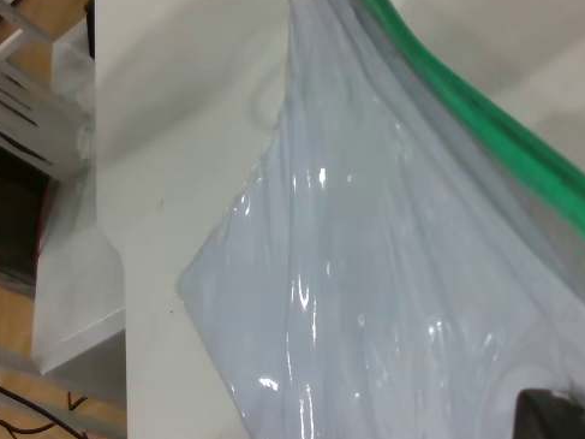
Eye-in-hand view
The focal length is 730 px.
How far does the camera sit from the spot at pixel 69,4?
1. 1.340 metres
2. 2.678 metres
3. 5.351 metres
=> 2.
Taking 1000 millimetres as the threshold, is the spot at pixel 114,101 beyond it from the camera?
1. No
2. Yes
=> 1.
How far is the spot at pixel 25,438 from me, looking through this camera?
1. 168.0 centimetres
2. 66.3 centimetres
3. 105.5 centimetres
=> 1.
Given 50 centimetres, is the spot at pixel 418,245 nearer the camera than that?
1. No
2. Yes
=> 2.
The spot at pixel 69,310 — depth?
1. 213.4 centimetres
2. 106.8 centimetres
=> 2.
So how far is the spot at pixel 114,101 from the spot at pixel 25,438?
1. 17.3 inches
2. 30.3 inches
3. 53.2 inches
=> 3.
